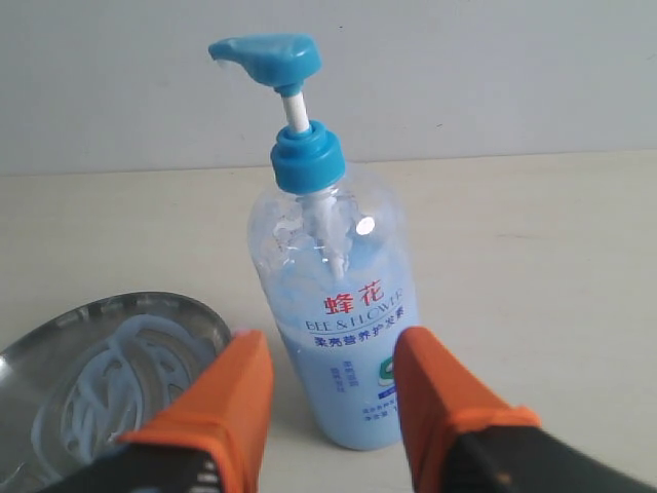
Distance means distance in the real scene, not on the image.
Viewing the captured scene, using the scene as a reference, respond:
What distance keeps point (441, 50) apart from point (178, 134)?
34.3cm

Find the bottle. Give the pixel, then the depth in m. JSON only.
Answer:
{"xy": [335, 309], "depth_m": 0.253}

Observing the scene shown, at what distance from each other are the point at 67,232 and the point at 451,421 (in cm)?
64.7

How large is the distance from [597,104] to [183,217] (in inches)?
18.23

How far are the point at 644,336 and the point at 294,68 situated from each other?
31.8cm

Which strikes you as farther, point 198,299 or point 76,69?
point 76,69

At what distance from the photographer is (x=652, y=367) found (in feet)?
1.12

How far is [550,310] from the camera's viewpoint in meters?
0.40

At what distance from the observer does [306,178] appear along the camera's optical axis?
0.779 ft

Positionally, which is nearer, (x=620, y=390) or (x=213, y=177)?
(x=620, y=390)

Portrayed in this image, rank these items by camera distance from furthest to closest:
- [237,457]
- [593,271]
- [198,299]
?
1. [198,299]
2. [593,271]
3. [237,457]

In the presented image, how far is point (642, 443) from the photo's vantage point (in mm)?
307

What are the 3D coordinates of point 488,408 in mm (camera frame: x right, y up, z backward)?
(24, -27, -76)

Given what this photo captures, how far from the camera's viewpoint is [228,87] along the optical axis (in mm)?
589

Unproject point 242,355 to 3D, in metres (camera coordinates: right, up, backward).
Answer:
(-0.016, -0.024, -0.095)

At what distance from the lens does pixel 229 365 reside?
0.301 ft

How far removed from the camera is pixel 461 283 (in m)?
0.43

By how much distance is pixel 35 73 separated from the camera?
0.64 meters

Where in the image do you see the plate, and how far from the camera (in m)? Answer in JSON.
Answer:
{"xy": [99, 370], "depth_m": 0.423}
